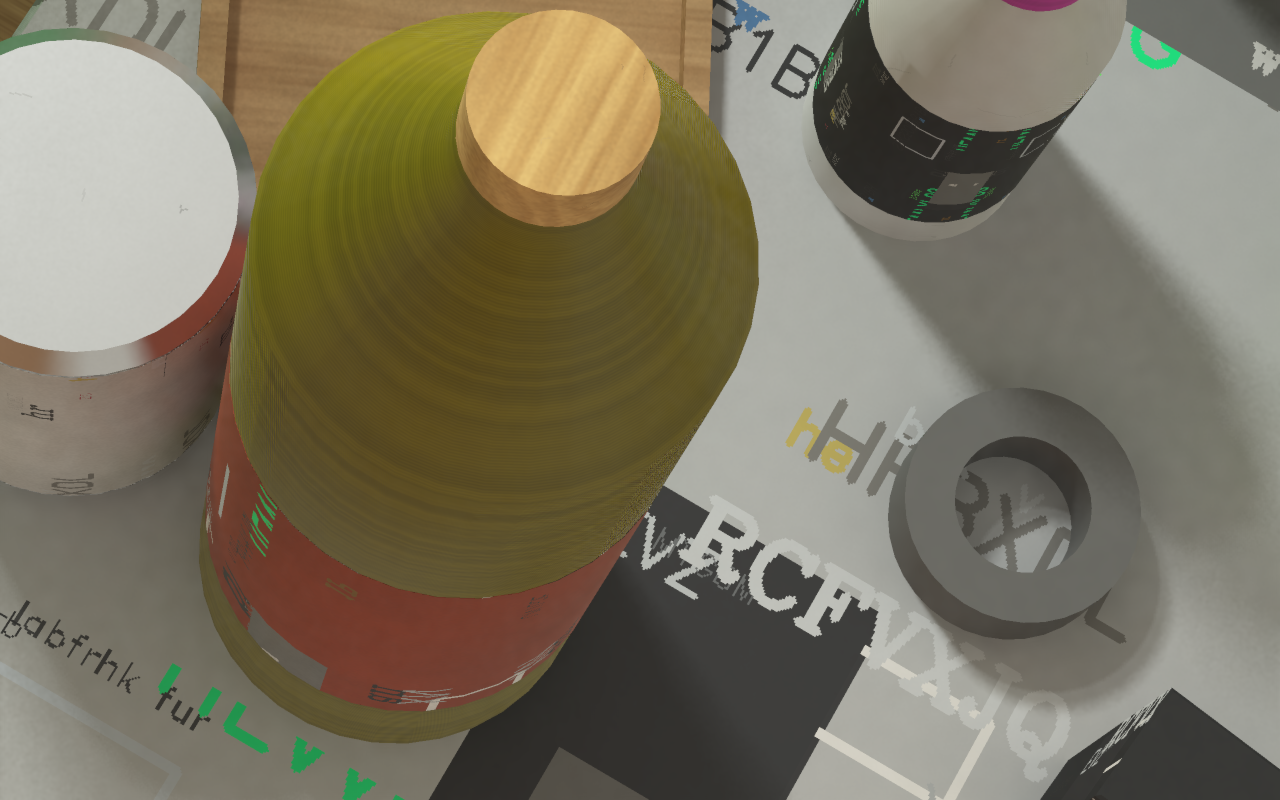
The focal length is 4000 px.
The bottle seen at <463, 363> lies at roughly 651 mm from the camera.
The spot at pixel <549, 429> sits 663 mm from the camera.
The estimated depth of the spot at pixel <175, 380> from the camera is 830 mm.
A straight line from the spot at pixel <465, 349> to the spot at pixel <907, 126> would be 253 mm long.
